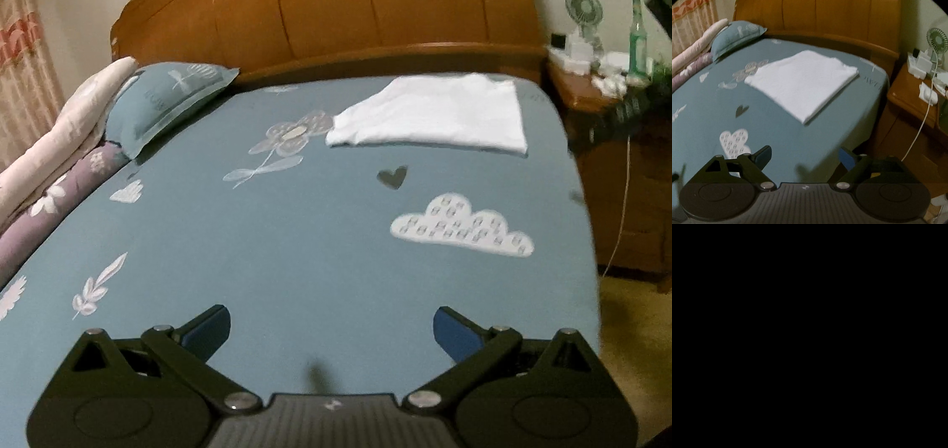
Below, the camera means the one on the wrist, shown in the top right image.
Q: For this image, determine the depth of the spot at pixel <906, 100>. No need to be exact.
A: 0.24 metres
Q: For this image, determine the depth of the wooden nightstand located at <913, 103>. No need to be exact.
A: 0.23 metres
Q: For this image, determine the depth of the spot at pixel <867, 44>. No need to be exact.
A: 0.38 metres
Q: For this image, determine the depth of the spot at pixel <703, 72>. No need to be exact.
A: 0.60 metres
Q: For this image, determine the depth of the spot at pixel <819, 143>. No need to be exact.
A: 0.23 metres
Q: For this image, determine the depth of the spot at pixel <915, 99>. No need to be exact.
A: 0.24 metres
